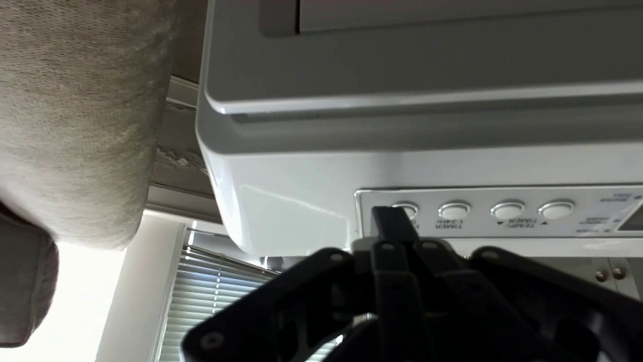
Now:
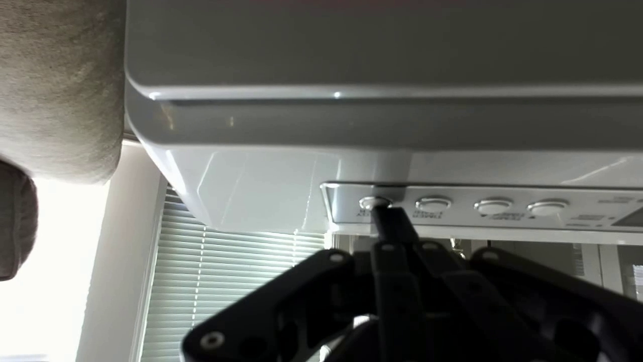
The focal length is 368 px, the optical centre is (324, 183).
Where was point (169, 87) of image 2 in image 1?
[236, 102]
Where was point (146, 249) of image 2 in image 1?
[156, 320]
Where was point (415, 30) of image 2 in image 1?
[430, 53]
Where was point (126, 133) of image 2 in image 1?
[148, 201]
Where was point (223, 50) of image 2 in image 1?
[280, 73]
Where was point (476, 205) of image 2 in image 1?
[492, 210]
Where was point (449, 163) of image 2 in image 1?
[465, 163]
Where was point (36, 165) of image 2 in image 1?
[64, 227]
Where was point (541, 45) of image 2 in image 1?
[530, 59]
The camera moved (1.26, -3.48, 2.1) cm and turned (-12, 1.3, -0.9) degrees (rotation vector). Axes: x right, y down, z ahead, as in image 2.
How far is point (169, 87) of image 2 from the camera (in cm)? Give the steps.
Match in image 1: (236, 102)
Lens distortion: small
Without the rotation = (236, 102) rotated by (12, -1.3, 0.9) degrees = (222, 14)
Disparity in y = 14 − 87 = -73 px
Pixels from centre = 14 − 183 = -169 px
Depth = (focal length × move down − pixels from centre × move ahead) ÷ disparity = (368 × (-3.48) − (-169) × 2.1) ÷ (-73) = (-1280.64 − (-354.9)) ÷ (-73) = -925.74 ÷ (-73) = 12.7 cm
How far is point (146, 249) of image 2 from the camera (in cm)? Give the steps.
Match in image 1: (156, 320)
Lens distortion: small
Without the rotation = (156, 320) rotated by (12, -1.3, 0.9) degrees = (153, 236)
Disparity in y = 236 − 249 = -13 px
Pixels from centre = 236 − 183 = 53 px
Depth = (focal length × move down − pixels from centre × move ahead) ÷ disparity = (368 × (-3.48) − 53 × 2.1) ÷ (-13) = (-1280.64 − 111.3) ÷ (-13) = -1391.94 ÷ (-13) = 107.1 cm
